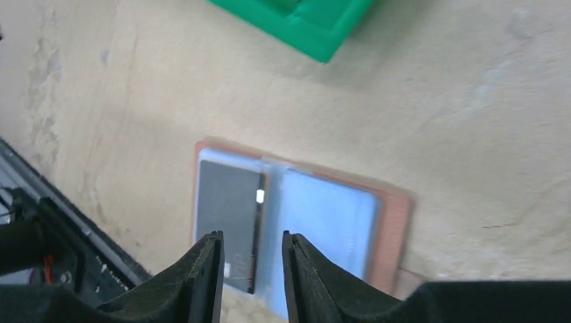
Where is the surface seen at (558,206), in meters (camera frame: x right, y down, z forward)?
(0.114, 0.019, 0.167)

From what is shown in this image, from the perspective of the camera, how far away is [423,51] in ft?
0.629

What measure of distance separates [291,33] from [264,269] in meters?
0.150

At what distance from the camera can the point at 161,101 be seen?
314mm

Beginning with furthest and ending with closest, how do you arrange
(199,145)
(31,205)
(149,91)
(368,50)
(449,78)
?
(31,205), (149,91), (199,145), (368,50), (449,78)

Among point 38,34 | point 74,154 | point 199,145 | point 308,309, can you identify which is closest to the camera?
point 308,309

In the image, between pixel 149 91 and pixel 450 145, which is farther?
pixel 149 91

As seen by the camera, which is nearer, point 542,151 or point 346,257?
point 542,151

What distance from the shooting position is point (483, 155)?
0.181m

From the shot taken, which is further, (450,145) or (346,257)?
(346,257)

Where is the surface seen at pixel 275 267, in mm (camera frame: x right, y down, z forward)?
(-7, 68, 245)

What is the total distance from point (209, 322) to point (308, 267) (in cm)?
3.5

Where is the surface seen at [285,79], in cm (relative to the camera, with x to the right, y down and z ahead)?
(0.0, -5.2, 24.0)

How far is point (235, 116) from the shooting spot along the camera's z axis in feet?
0.876

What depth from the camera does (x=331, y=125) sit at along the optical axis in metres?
0.225

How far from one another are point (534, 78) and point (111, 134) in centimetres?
34.2

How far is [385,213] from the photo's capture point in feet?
0.687

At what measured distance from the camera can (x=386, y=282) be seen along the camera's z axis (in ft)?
0.686

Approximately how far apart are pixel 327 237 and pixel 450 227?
0.064 meters

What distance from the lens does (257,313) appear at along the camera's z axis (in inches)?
10.77

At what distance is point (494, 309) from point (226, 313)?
0.287 metres

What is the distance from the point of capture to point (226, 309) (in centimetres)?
29.2

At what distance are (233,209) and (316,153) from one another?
0.230ft
